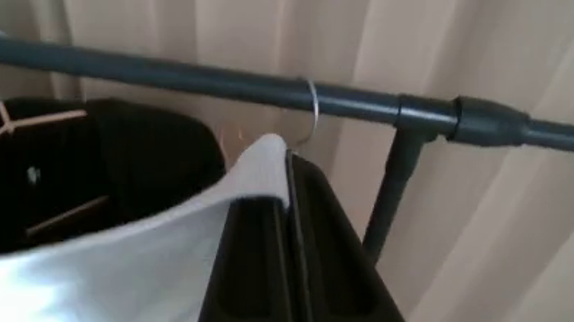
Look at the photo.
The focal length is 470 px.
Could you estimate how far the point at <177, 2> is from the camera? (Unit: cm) 65.3 cm
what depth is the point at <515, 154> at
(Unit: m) 0.696 m
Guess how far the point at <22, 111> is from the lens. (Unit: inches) 18.5 in
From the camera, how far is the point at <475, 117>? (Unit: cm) 34.7 cm
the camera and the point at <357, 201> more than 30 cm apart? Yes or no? yes
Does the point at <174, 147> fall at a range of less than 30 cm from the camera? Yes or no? no
